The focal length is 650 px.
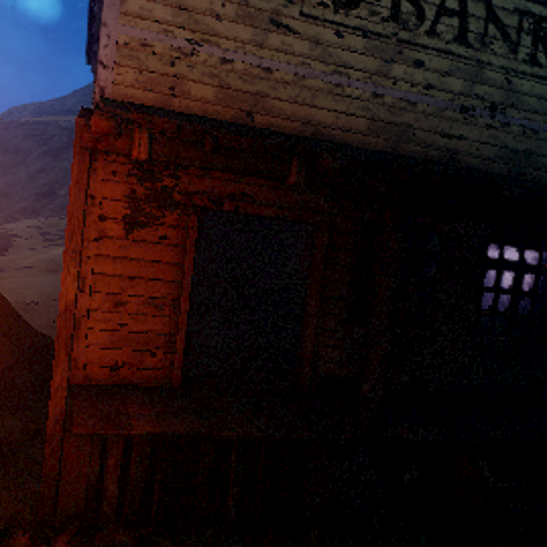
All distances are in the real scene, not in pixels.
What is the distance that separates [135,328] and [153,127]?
2.35m

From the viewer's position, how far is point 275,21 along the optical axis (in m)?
8.09

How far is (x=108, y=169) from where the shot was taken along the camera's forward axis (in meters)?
7.63

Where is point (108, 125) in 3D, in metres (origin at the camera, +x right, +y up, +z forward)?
(-1.28, 1.16, 5.33)

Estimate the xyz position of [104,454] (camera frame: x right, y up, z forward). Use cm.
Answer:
(-157, -171, 617)

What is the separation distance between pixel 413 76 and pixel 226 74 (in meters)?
2.52

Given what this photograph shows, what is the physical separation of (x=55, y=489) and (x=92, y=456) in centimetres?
42

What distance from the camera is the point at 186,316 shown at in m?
7.82

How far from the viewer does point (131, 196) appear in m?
7.70

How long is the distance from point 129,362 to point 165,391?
0.58 m

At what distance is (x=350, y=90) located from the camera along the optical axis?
27.5 ft

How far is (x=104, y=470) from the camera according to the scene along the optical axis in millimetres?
5907

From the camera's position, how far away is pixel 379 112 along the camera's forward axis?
852cm

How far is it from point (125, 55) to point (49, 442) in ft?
14.2

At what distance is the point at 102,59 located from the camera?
753cm

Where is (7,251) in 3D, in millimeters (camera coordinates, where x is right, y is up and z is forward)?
(-12201, 952, 31189)

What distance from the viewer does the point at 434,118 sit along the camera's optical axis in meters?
8.75
